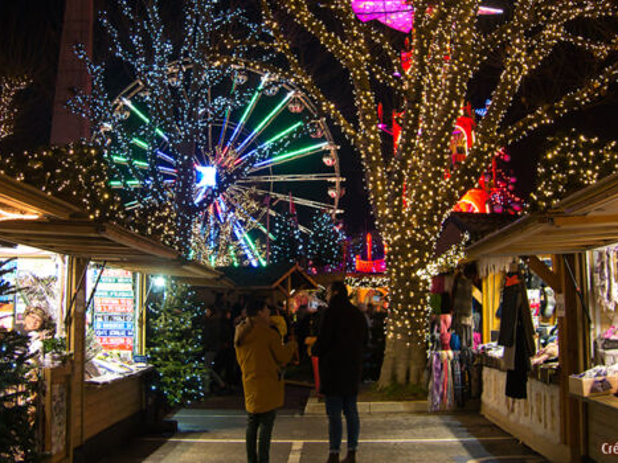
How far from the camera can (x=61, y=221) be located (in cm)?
599

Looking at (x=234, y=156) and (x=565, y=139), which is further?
(x=234, y=156)

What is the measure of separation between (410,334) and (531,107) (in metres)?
7.23

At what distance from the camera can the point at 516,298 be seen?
8.62 meters

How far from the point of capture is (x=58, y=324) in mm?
8501

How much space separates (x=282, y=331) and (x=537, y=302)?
17.4 ft

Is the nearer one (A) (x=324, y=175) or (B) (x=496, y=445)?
(B) (x=496, y=445)

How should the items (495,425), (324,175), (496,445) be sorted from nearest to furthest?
1. (496,445)
2. (495,425)
3. (324,175)

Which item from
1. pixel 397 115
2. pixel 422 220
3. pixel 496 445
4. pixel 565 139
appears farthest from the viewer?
pixel 397 115

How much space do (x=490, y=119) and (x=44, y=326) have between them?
9.56 m

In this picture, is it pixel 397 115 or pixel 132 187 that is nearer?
pixel 397 115

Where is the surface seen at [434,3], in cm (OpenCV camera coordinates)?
(240, -436, 1356)

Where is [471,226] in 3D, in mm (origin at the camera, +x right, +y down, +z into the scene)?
(3523, -101, 15381)

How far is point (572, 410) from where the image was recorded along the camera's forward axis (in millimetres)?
7816

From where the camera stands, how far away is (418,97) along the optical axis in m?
14.5

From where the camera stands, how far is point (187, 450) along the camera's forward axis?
9.09m

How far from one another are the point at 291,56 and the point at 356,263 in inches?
1689

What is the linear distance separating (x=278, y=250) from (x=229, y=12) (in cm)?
2643

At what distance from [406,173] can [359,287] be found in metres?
27.3

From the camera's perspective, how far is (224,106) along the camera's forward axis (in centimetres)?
2116

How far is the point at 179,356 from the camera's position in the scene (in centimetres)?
1174

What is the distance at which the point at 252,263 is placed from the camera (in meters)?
32.0

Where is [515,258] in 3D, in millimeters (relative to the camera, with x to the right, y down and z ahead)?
(2794, 367, 9623)
